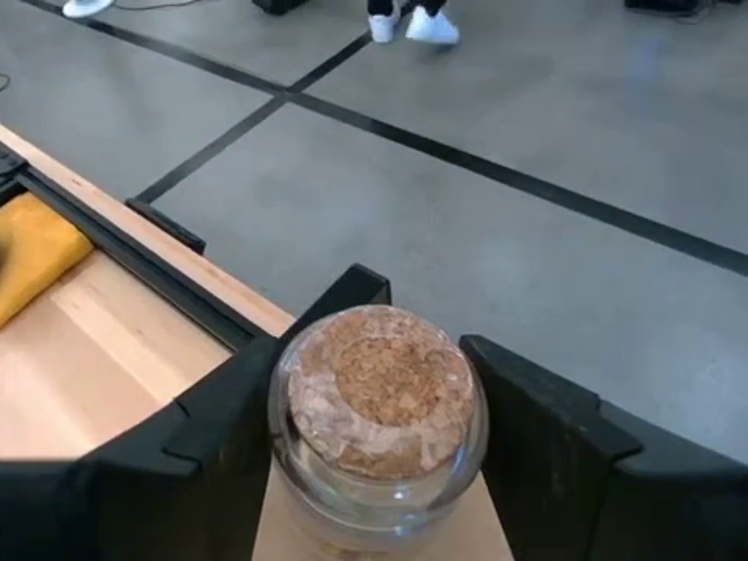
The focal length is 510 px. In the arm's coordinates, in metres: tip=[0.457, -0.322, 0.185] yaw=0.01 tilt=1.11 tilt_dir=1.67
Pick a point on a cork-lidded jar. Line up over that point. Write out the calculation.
Cork-lidded jar: at (376, 409)
Where the gripper would land: (373, 364)
Error right in the image ≈ 0.001 m
Error up in the image ≈ -0.022 m
Image right, in the arm's axes = (cos(yaw), sin(yaw)) = (cos(0.01), sin(0.01)) = (1.000, 0.010)
Image up, in the arm's axes = (-sin(yaw), cos(yaw)) = (-0.010, 1.000)
Move = error right × image right + error up × image up = 0.001 × (1.000, 0.010) + (-0.022) × (-0.010, 1.000) = (0.001, -0.022) m
Goal = tip + move = (0.457, -0.322) + (0.001, -0.022) = (0.458, -0.344) m
Distance to move = √(0.001² + (-0.022)²) = 0.022 m
Already lined up (within 0.02 m)? 0.022 ≥ 0.02, so no
